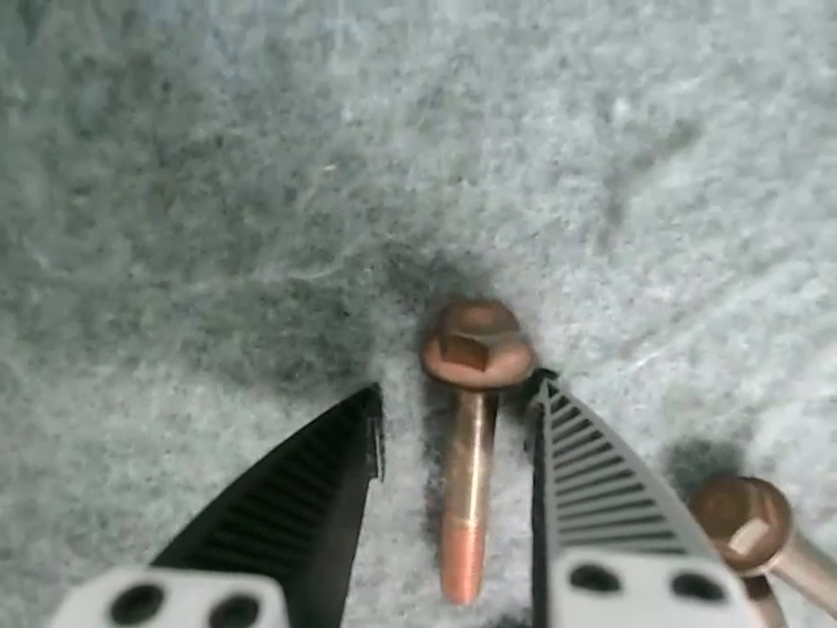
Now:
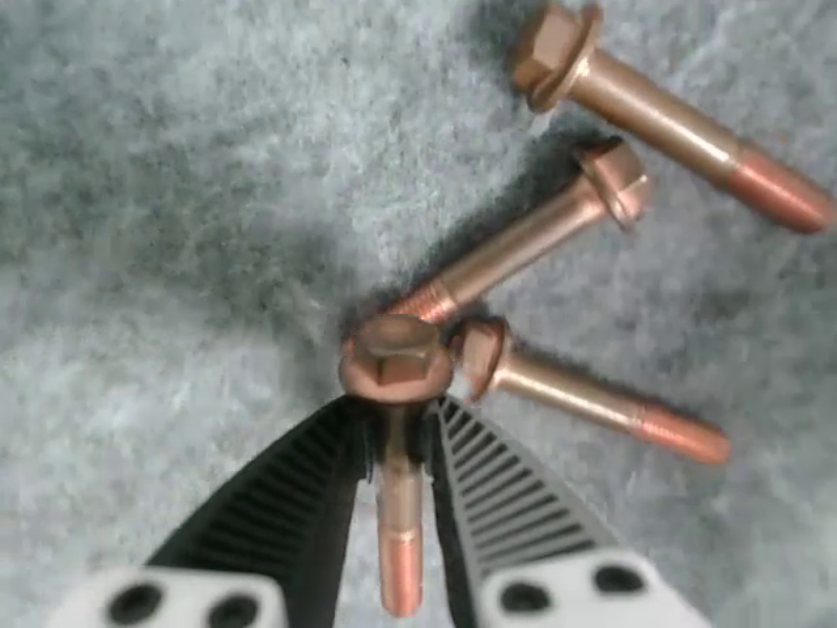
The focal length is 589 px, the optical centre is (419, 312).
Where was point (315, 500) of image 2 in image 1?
on the gripper
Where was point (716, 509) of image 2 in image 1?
out of view
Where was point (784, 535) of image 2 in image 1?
out of view
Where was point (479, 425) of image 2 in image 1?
on the gripper
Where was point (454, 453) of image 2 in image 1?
on the gripper
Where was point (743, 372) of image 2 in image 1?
out of view
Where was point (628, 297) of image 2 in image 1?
out of view
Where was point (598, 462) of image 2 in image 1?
out of view
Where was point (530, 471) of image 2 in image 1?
on the gripper
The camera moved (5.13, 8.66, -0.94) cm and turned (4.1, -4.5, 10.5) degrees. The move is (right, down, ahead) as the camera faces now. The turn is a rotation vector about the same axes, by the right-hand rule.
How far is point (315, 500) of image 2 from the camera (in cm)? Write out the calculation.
Match in image 1: it moves with the camera, so can't triangulate
Estimated depth: about 9.6 cm
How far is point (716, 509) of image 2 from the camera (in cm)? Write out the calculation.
Match in image 1: out of view, so can't triangulate
Estimated depth: about 15.4 cm
